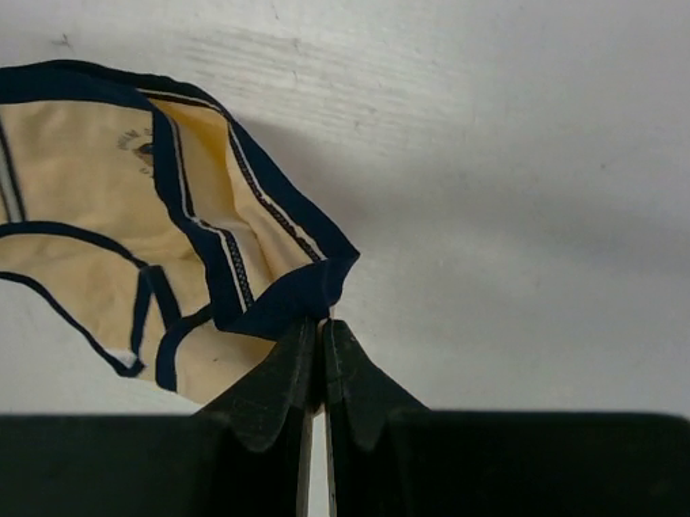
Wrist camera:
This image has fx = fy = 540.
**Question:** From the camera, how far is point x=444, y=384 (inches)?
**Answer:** Around 12.4in.

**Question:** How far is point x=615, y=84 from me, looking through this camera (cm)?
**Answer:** Roughly 27.4cm.

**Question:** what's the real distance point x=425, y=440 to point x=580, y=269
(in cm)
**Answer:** Best guess: 28.4cm.

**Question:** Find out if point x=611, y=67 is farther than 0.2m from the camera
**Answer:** Yes.

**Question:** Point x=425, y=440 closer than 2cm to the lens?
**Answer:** No.

